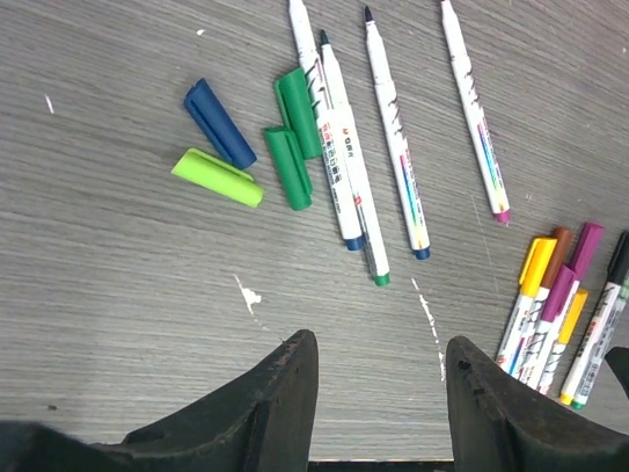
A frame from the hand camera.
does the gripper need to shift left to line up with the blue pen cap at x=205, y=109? Yes.
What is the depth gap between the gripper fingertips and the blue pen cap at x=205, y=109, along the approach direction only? 11.7 cm.
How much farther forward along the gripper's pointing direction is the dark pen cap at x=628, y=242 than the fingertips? 17.3 cm.
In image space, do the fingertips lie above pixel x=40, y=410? Yes.
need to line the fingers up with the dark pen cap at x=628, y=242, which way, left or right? Right.
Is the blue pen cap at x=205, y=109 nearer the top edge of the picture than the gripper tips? Yes.
